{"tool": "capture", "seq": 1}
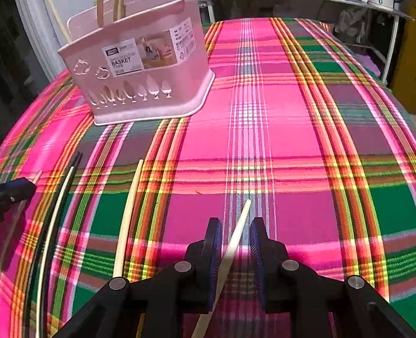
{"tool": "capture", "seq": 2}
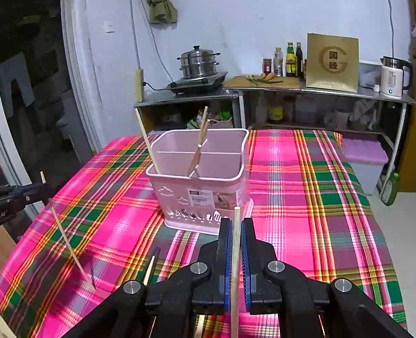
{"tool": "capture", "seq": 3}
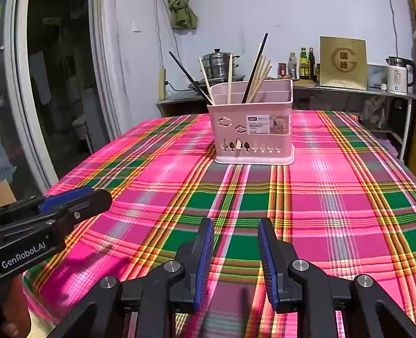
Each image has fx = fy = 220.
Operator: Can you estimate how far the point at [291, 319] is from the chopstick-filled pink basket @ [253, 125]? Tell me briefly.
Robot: I get 291mm.
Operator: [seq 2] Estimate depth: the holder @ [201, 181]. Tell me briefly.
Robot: About 285mm from the camera.
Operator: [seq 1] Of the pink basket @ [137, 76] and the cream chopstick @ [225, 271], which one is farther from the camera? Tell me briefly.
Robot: I think the pink basket.
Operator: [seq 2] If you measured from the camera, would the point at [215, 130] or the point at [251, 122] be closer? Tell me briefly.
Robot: That's the point at [215, 130].
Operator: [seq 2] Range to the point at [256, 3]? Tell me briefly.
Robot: Roughly 1184mm.
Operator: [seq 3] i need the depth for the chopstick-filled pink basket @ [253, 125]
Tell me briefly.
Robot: Roughly 348mm.
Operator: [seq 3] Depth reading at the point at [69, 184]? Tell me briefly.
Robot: Roughly 437mm.
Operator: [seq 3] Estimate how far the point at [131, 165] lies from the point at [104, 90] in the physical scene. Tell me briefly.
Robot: Around 1094mm.
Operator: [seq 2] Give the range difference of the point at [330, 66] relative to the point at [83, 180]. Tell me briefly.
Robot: It's 335mm deeper.
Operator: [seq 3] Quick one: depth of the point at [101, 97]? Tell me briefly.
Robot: The camera is 1323mm from the point at [101, 97].
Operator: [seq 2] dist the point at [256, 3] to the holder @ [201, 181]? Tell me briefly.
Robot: It comes to 1542mm.
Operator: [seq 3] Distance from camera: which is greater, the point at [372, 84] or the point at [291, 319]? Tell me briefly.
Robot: The point at [372, 84] sits farther back.
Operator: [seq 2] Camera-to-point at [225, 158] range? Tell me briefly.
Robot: Around 310mm.
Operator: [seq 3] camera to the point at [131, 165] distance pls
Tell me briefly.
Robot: That's 463mm.
